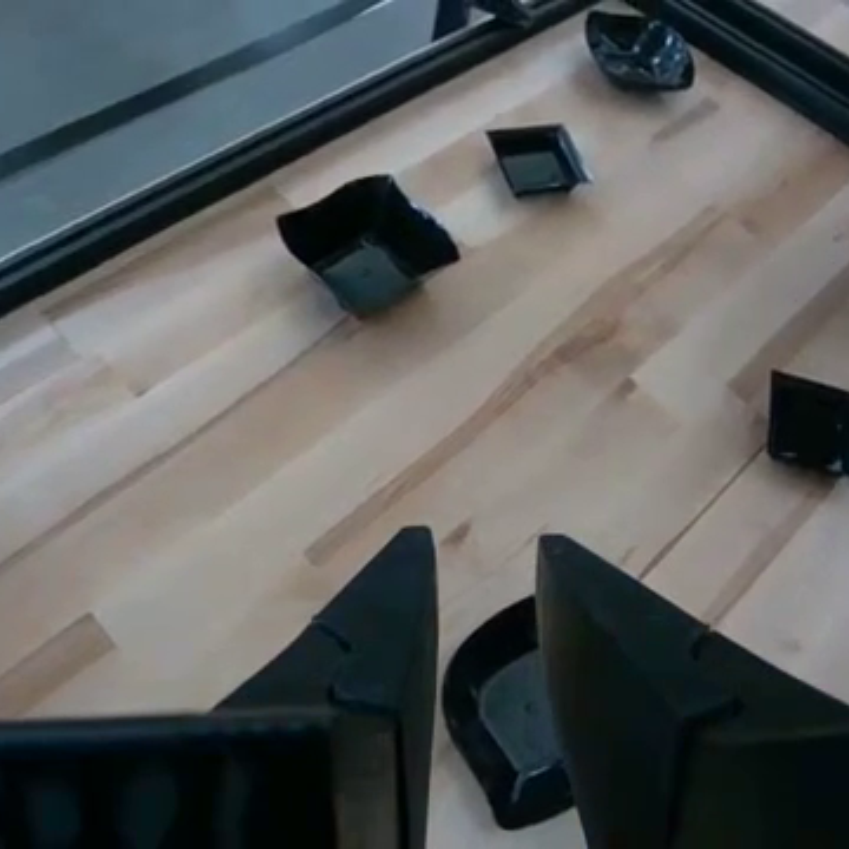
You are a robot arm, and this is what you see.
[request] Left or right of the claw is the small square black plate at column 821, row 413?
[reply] right
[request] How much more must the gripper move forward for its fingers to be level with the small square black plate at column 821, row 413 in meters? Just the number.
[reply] 0.337
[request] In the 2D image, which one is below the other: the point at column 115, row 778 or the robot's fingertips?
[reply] the point at column 115, row 778
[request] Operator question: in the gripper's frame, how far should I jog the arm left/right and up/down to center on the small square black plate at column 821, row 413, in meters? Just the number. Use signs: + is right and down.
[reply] 0.226, 0.090
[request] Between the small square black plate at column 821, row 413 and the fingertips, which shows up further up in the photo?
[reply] the small square black plate at column 821, row 413
